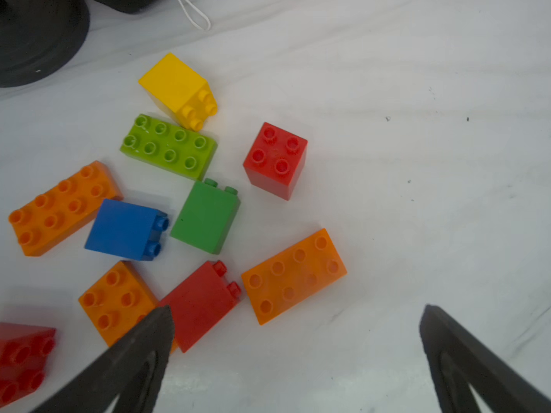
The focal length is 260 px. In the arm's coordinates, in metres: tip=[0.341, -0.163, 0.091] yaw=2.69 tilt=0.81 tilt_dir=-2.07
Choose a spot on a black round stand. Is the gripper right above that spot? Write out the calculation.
Black round stand: pixel (10, 26)
Spot straight below the gripper: (292, 303)
Error right in the image ≈ -0.228 m
Error up in the image ≈ 0.194 m
Image right, in the arm's axes = (cos(yaw), sin(yaw)) = (cos(2.69), sin(2.69)) = (-0.900, 0.436)
Image up, in the arm's axes = (-sin(yaw), cos(yaw)) = (-0.436, -0.900)
Move = error right * image right + error up * image up = -0.228 * (-0.900, 0.436) + 0.194 * (-0.436, -0.900) = (0.121, -0.274) m
Target = tip + move = (0.341, -0.163) + (0.121, -0.274) = (0.462, -0.437) m
Distance to move = sqrt(0.121^2 + (-0.274)^2) = 0.300 m
Lined up (within 0.02 m)? 0.300 >= 0.02, so no
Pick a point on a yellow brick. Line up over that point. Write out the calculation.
Yellow brick: pixel (178, 89)
Spot straight below the gripper: (292, 303)
Error right in the image ≈ -0.080 m
Error up in the image ≈ 0.130 m
Image right, in the arm's axes = (cos(yaw), sin(yaw)) = (cos(2.69), sin(2.69)) = (-0.900, 0.436)
Image up, in the arm's axes = (-sin(yaw), cos(yaw)) = (-0.436, -0.900)
Move = error right * image right + error up * image up = -0.080 * (-0.900, 0.436) + 0.130 * (-0.436, -0.900) = (0.015, -0.152) m
Target = tip + move = (0.341, -0.163) + (0.015, -0.152) = (0.356, -0.315) m
Distance to move = sqrt(0.015^2 + (-0.152)^2) = 0.153 m
Lined up before moving (within 0.02 m)? 0.153 >= 0.02, so no
